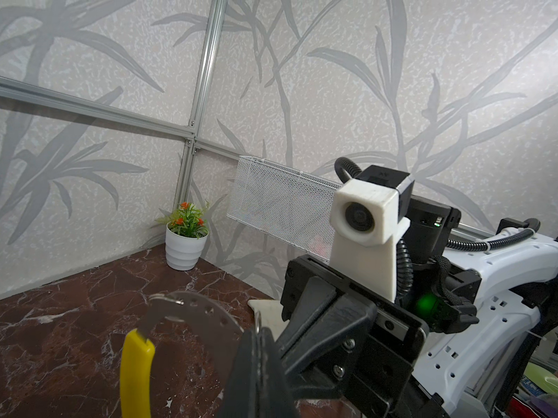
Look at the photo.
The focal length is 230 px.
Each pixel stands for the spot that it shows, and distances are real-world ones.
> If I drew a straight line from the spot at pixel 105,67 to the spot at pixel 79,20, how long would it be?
approx. 8.5 cm
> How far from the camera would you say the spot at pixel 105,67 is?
approx. 50.6 cm
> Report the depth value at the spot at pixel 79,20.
approx. 43.7 cm
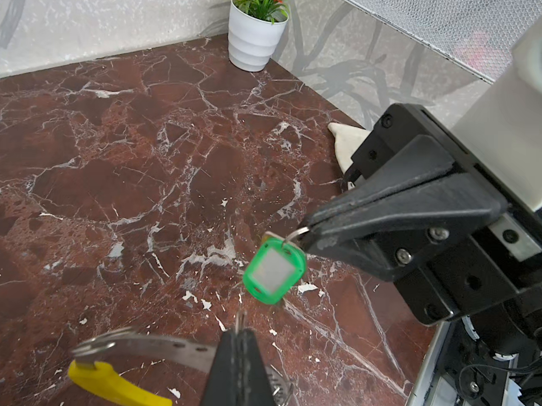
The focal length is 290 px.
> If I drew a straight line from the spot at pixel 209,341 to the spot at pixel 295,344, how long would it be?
approx. 9.9 cm
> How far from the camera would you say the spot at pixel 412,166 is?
approx. 14.0 cm
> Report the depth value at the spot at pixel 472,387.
approx. 37.4 cm
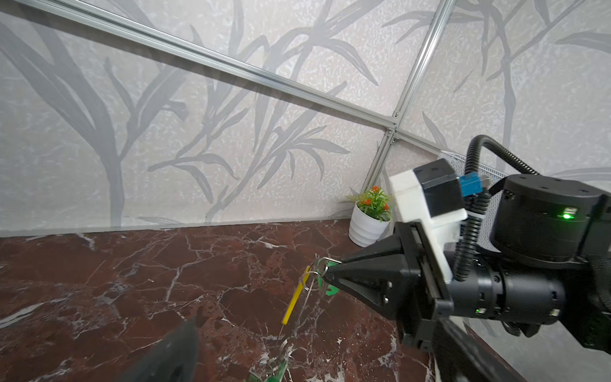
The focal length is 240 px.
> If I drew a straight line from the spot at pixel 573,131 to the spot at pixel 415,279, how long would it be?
approx. 65.9 cm
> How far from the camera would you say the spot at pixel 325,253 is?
approx. 71.8 cm
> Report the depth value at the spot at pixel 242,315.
approx. 46.5 cm
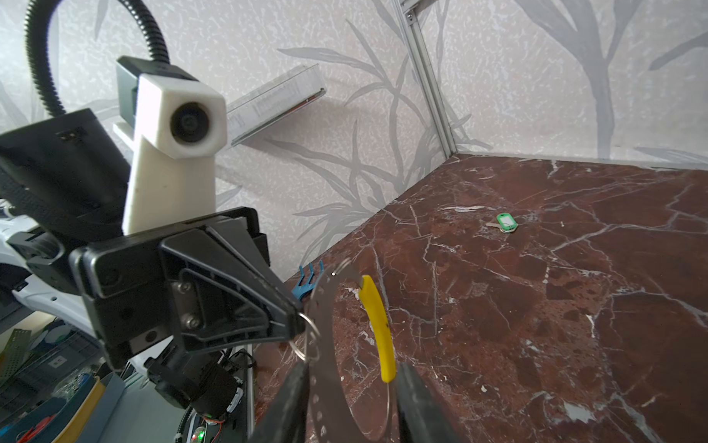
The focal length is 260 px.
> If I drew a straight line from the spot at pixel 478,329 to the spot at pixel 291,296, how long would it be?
approx. 30.6 cm
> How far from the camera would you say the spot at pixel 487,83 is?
approx. 61.9 cm
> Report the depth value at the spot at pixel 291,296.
approx. 12.4 cm
